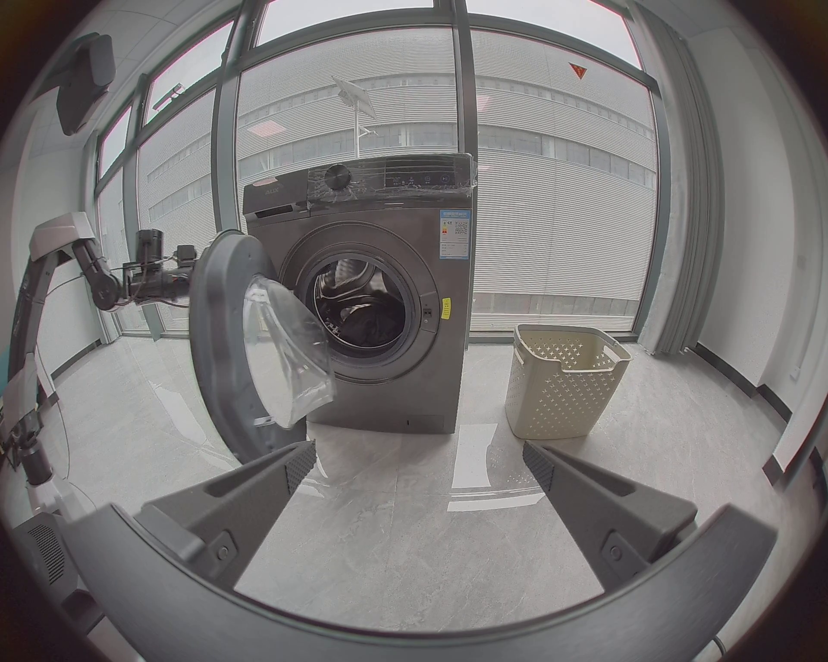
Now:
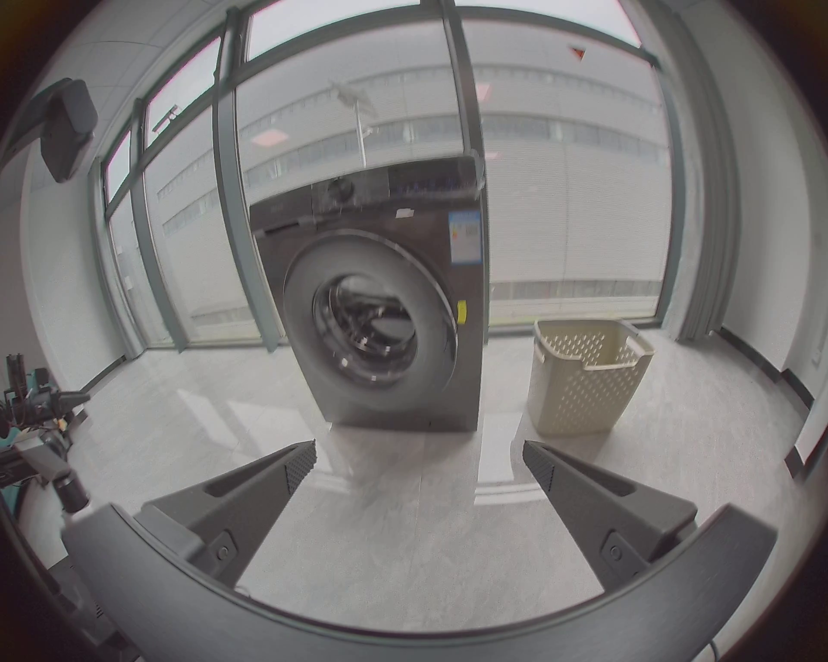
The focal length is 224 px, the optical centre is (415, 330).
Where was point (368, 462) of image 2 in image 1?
[343, 460]
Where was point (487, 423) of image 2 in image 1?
[463, 427]
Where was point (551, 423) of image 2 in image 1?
[528, 426]
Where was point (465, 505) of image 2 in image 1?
[442, 508]
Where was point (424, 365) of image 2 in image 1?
[405, 361]
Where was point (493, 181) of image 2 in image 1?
[483, 193]
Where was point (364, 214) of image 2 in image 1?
[357, 204]
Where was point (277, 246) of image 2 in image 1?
[268, 231]
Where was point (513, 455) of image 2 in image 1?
[490, 459]
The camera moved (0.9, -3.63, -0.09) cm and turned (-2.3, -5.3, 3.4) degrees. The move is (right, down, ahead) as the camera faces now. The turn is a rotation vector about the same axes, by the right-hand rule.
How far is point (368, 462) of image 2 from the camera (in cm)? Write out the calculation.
In image 1: (343, 460)
Lens distortion: too large to triangulate
Depth by eye ≈ 68.8 cm
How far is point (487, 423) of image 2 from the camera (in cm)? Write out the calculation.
In image 1: (463, 427)
Lens distortion: small
Without the rotation = (463, 427) rotated by (2.3, 5.3, -3.4) degrees = (490, 415)
Shift in y = 415 - 423 = -8 px, too small to triangulate
Depth by eye ≈ 78.4 cm
